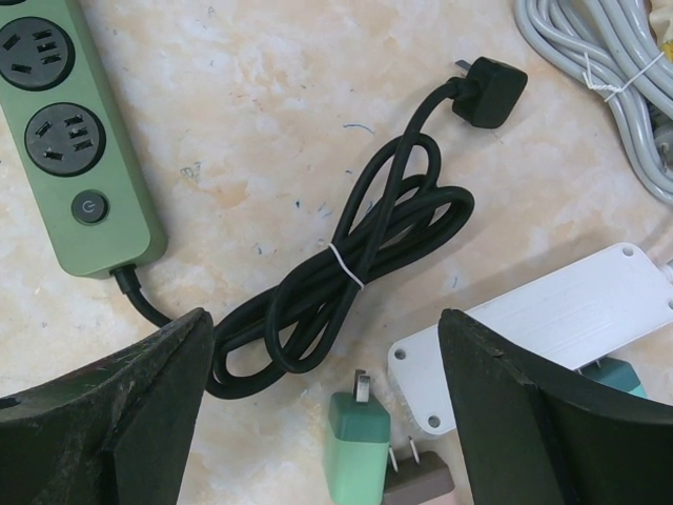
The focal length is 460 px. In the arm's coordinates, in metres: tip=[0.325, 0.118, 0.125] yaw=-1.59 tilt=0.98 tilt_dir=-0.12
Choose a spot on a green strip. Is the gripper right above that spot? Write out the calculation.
Green strip: pixel (68, 138)
Going straight down, the gripper lands at: (307, 313)
Error right in the image ≈ -0.117 m
Error up in the image ≈ 0.083 m
Image right, in the arm's axes = (cos(yaw), sin(yaw)) = (cos(-1.59), sin(-1.59)) = (-0.019, -1.000)
Image up, in the arm's axes = (-sin(yaw), cos(yaw)) = (1.000, -0.019)
Move = error right × image right + error up × image up = -0.117 × (-0.019, -1.000) + 0.083 × (1.000, -0.019) = (0.085, 0.115) m
Goal = tip + move = (0.325, 0.118) + (0.085, 0.115) = (0.410, 0.233) m
Distance to move = √(0.085² + 0.115²) = 0.143 m
Lined up (within 0.02 m)? 0.143 ≥ 0.02, so no
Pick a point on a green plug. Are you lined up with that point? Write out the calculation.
Green plug: pixel (357, 437)
Going straight down, the gripper lands at: (307, 313)
Error right in the image ≈ 0.024 m
Error up in the image ≈ -0.059 m
Image right, in the arm's axes = (cos(yaw), sin(yaw)) = (cos(-1.59), sin(-1.59)) = (-0.019, -1.000)
Image up, in the arm's axes = (-sin(yaw), cos(yaw)) = (1.000, -0.019)
Move = error right × image right + error up × image up = 0.024 × (-0.019, -1.000) + (-0.059) × (1.000, -0.019) = (-0.059, -0.023) m
Goal = tip + move = (0.325, 0.118) + (-0.059, -0.023) = (0.266, 0.095) m
Distance to move = √((-0.059)² + (-0.023)²) = 0.063 m
Lined up (within 0.02 m)? 0.063 ≥ 0.02, so no
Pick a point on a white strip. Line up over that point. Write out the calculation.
White strip: pixel (547, 317)
Going straight down, the gripper lands at: (307, 313)
Error right in the image ≈ 0.126 m
Error up in the image ≈ -0.001 m
Image right, in the arm's axes = (cos(yaw), sin(yaw)) = (cos(-1.59), sin(-1.59)) = (-0.019, -1.000)
Image up, in the arm's axes = (-sin(yaw), cos(yaw)) = (1.000, -0.019)
Move = error right × image right + error up × image up = 0.126 × (-0.019, -1.000) + (-0.001) × (1.000, -0.019) = (-0.003, -0.126) m
Goal = tip + move = (0.325, 0.118) + (-0.003, -0.126) = (0.322, -0.008) m
Distance to move = √((-0.003)² + (-0.126)²) = 0.126 m
Already lined up (within 0.02 m)? 0.126 ≥ 0.02, so no
